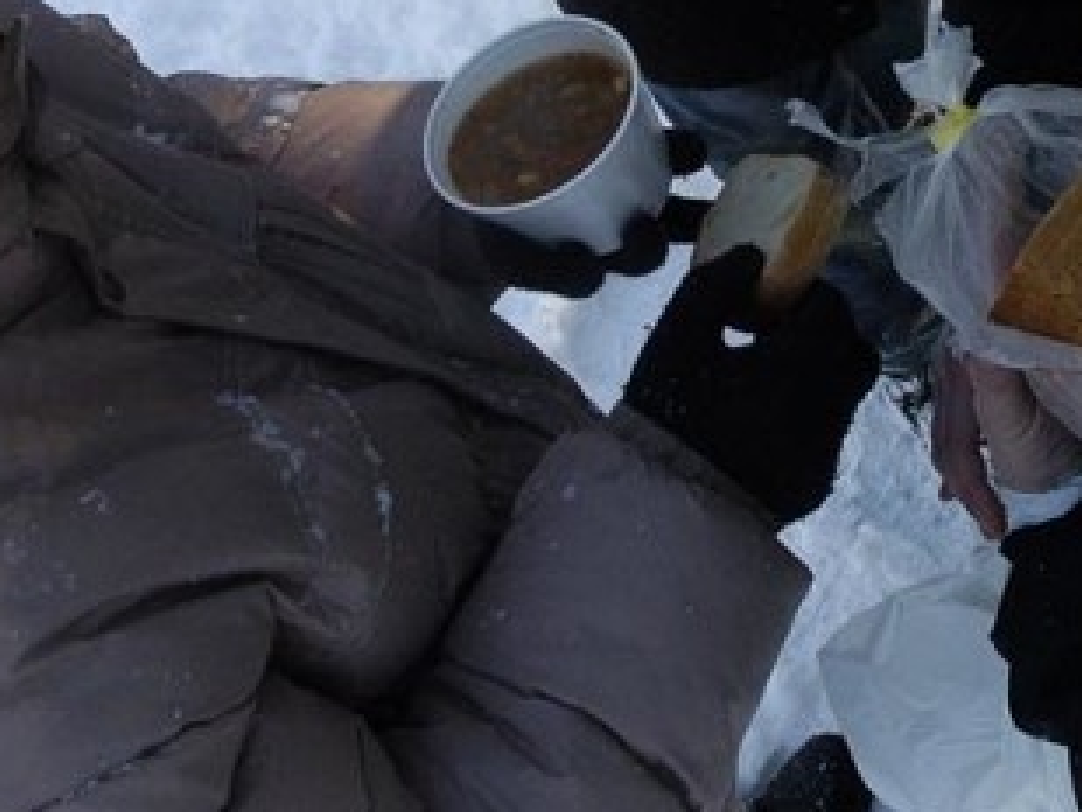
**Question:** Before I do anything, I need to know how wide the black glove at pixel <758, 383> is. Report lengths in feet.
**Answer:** About 0.4ft.

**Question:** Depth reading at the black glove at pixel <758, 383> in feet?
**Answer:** About 4.1ft.

